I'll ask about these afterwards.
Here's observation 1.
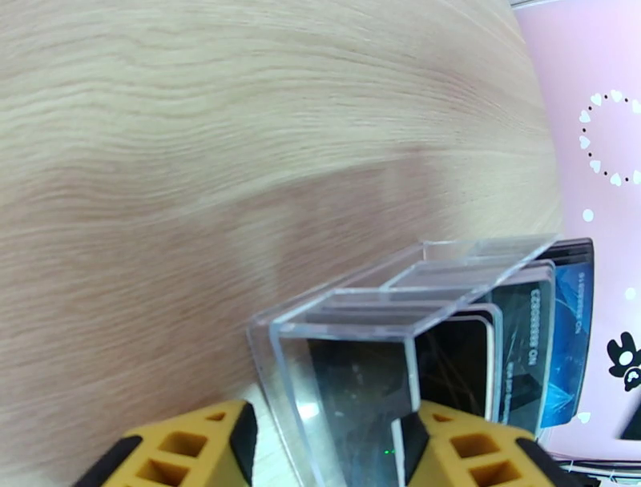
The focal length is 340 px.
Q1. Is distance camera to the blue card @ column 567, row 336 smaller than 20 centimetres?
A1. yes

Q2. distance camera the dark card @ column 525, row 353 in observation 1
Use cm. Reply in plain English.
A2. The distance from the camera to the dark card @ column 525, row 353 in observation 1 is 9.1 centimetres.

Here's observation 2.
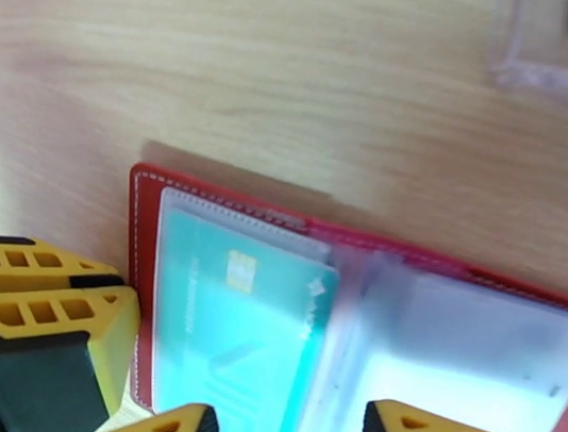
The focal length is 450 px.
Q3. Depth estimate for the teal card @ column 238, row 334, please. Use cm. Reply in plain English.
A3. The teal card @ column 238, row 334 has a depth from the camera of 12.9 centimetres.

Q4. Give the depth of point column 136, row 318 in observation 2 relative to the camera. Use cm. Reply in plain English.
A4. The camera sees point column 136, row 318 in observation 2 at a depth of 14.4 centimetres.

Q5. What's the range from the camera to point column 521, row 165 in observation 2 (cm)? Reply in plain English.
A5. The estimated depth of point column 521, row 165 in observation 2 from the camera is 9.6 centimetres.

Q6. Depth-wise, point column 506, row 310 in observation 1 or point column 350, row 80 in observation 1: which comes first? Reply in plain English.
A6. Comparing point column 506, row 310 in observation 1 and point column 350, row 80 in observation 1, the smaller distance from the camera belongs to point column 506, row 310 in observation 1.

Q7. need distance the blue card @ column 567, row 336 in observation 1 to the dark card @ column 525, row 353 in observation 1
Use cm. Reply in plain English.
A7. The straight-line distance between the blue card @ column 567, row 336 in observation 1 and the dark card @ column 525, row 353 in observation 1 is 3.9 centimetres.

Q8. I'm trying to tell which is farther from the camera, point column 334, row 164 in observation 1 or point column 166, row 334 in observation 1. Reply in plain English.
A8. Of the two, point column 334, row 164 in observation 1 and point column 166, row 334 in observation 1, the farther is point column 334, row 164 in observation 1.

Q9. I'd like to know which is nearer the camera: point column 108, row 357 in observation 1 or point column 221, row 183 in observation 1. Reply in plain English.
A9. Weighing point column 108, row 357 in observation 1 against point column 221, row 183 in observation 1 for camera distance, the nearer is point column 108, row 357 in observation 1.

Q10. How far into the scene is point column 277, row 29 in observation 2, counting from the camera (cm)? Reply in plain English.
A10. In camera coordinates, point column 277, row 29 in observation 2 has a depth of 11.1 centimetres.

